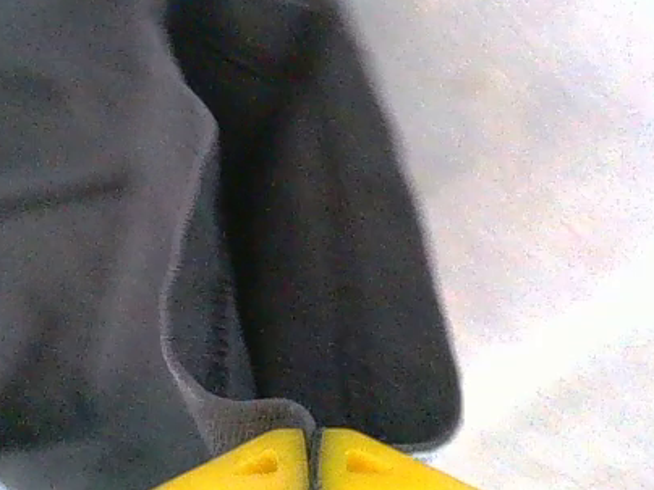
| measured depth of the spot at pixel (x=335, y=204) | 184 mm |
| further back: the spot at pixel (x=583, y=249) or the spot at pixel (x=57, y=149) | the spot at pixel (x=57, y=149) |
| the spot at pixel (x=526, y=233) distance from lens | 186 mm |
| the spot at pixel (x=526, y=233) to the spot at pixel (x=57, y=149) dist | 155 mm |
